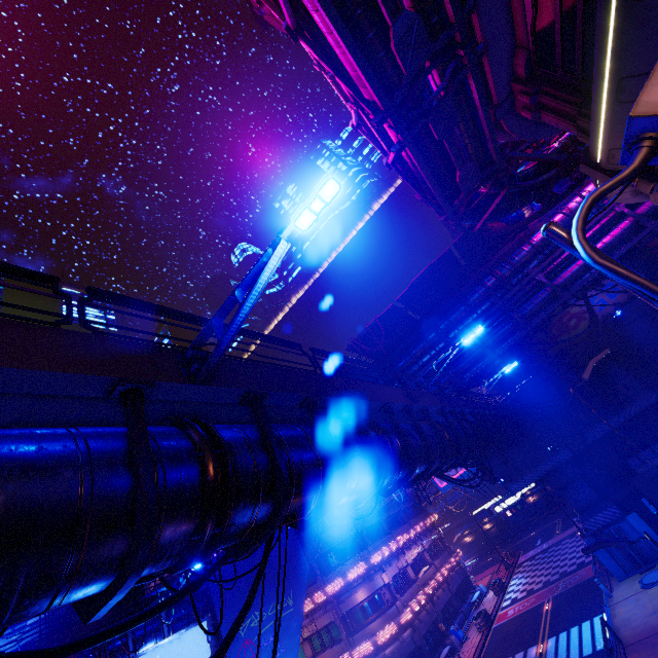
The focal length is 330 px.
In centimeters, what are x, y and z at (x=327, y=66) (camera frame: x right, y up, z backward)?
(-4, 613, -768)

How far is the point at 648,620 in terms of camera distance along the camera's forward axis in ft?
57.1

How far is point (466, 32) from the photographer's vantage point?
292 inches

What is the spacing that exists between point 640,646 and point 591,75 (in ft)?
81.4

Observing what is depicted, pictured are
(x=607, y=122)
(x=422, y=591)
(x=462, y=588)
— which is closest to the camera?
(x=607, y=122)

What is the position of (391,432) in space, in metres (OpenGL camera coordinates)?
(1.67, -2.77, -8.82)

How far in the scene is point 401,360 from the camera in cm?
2322

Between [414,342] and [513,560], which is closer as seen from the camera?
[414,342]

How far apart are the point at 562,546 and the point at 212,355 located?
49.7m

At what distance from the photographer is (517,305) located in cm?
2045

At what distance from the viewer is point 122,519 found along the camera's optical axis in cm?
326

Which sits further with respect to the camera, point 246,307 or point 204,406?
point 204,406

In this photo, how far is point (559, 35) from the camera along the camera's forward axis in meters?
7.51

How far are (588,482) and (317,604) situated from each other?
26.0 metres

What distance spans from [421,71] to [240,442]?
946 cm

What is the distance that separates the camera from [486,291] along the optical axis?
20.8 metres

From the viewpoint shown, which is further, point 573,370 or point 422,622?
point 422,622

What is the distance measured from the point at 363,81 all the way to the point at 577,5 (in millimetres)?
4432

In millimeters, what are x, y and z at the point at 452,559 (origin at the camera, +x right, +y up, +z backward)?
(14733, -27449, -39125)

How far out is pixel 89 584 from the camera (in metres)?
3.14

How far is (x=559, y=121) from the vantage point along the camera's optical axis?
9.13 meters

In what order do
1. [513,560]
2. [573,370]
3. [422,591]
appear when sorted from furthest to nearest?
[513,560] > [422,591] > [573,370]

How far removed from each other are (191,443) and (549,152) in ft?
55.4
